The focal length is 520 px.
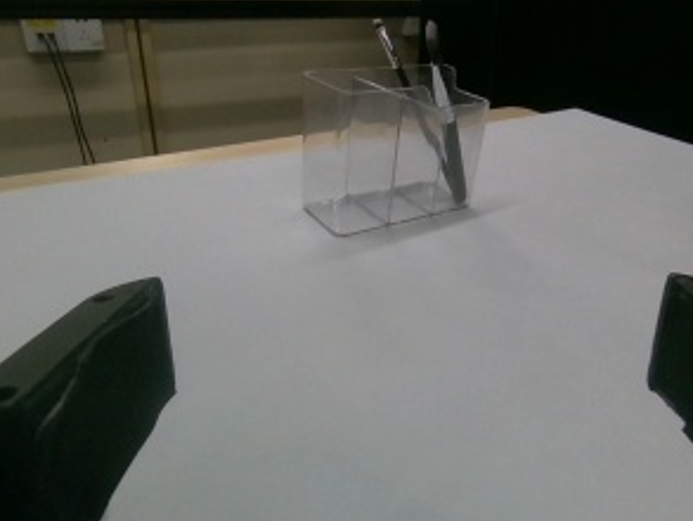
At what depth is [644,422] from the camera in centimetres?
22.7

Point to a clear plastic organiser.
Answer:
(367, 157)

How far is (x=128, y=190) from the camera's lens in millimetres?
408

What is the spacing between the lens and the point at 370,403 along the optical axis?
0.23 meters

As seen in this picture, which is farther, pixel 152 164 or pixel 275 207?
pixel 152 164

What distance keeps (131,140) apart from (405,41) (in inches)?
38.27

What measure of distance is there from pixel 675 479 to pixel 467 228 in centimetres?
21.9

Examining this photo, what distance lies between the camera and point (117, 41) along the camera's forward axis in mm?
1329

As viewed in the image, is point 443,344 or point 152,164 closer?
point 443,344

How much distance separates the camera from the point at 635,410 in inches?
9.19

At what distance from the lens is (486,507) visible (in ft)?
0.62

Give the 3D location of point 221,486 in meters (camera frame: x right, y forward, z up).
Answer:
(-0.047, 0.192, -0.085)

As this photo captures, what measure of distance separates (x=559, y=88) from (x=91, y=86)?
1.22 metres

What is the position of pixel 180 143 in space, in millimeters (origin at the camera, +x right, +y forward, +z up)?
(-499, 1564, 353)

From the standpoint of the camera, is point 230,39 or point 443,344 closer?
point 443,344

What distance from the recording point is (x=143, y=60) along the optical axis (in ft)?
4.57

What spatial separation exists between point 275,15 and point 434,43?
938mm

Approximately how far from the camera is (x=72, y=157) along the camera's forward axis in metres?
1.39
